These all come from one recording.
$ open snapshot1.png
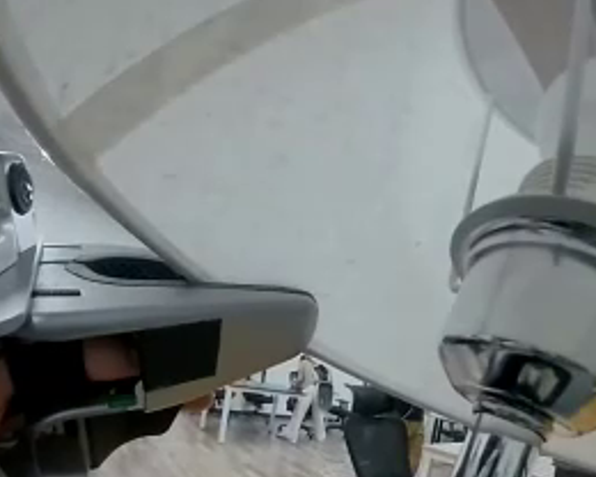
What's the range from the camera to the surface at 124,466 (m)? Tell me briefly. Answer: Roughly 2.70 meters from the viewpoint.
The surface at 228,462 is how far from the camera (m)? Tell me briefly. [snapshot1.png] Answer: Maybe 3.31 meters.
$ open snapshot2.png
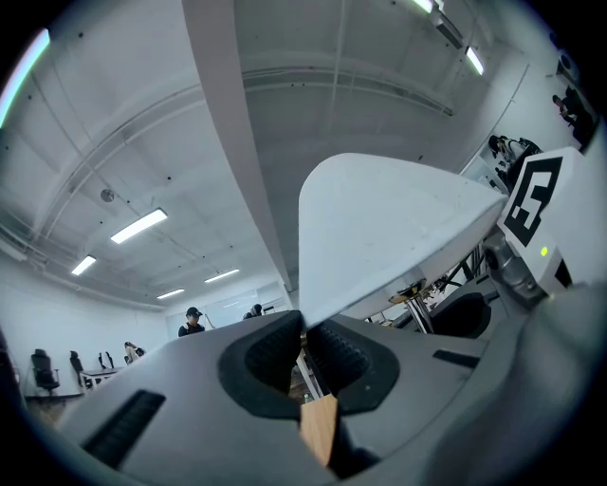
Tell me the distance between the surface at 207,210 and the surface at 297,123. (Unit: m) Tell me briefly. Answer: approx 2.61 meters
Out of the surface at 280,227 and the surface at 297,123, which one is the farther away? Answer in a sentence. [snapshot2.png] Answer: It would be the surface at 280,227.
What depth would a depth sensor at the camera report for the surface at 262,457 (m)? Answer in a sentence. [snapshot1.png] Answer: I'd estimate 3.67 meters.
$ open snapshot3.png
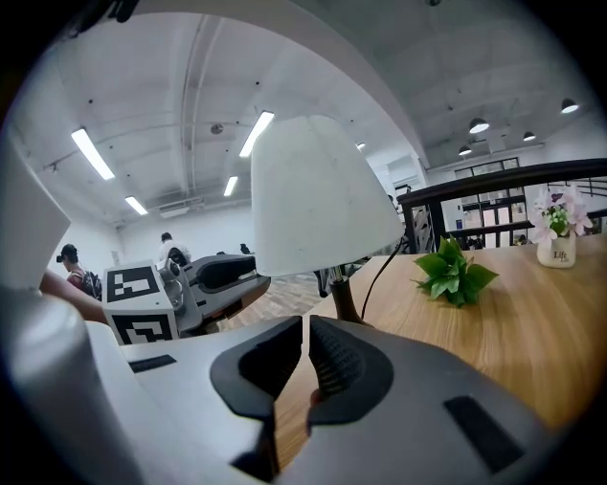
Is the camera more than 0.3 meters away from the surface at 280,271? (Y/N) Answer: N
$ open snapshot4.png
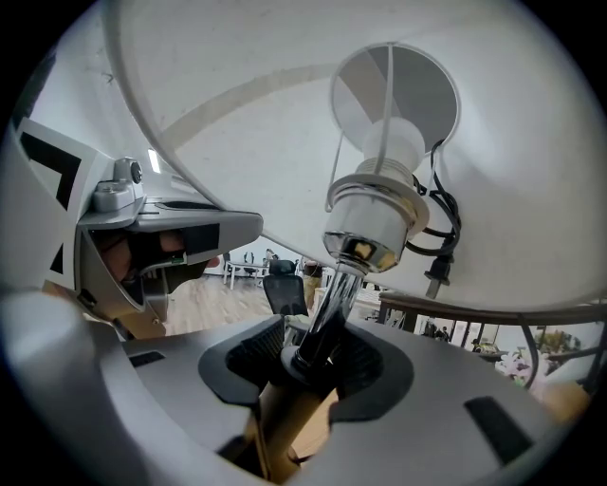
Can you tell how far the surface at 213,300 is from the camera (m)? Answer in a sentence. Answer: It's about 2.74 meters away.
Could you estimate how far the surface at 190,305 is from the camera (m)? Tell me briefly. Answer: Somewhere near 2.14 meters.
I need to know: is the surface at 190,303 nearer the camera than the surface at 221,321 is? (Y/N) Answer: N
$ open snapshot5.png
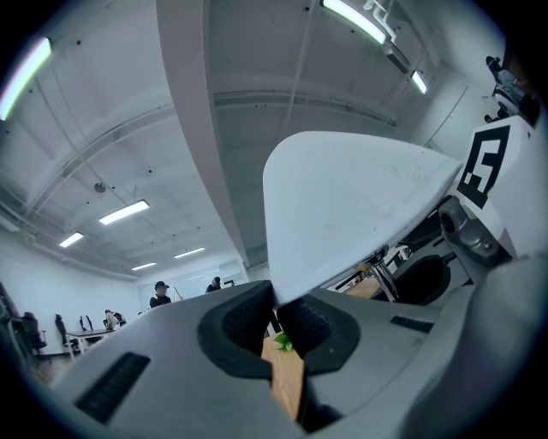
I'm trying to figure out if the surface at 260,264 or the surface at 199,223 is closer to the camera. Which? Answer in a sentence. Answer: That's the surface at 199,223.
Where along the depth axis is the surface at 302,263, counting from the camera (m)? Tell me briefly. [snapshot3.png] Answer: Somewhere near 0.13 meters.
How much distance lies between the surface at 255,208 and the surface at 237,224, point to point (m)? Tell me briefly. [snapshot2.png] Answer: About 2.60 meters.
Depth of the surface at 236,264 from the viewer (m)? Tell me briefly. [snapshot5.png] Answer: 5.89 meters from the camera.
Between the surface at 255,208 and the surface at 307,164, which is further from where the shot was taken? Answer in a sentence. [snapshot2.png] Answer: The surface at 307,164 is further away.
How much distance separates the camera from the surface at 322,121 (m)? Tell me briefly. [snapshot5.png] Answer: 2.60 meters, roughly.
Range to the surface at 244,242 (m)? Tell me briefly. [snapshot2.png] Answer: Close to 4.56 meters.
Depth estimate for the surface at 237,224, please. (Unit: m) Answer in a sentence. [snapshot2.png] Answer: The depth is 3.73 meters.
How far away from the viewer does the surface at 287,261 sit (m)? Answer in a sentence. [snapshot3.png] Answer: That's 0.13 meters.
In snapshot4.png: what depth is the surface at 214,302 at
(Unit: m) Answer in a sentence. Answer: That's 2.67 meters.
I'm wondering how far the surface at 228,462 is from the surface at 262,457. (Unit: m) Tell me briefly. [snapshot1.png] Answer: 0.53 meters or so.
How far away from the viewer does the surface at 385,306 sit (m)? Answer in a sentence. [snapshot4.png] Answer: It's roughly 0.69 meters from the lens.
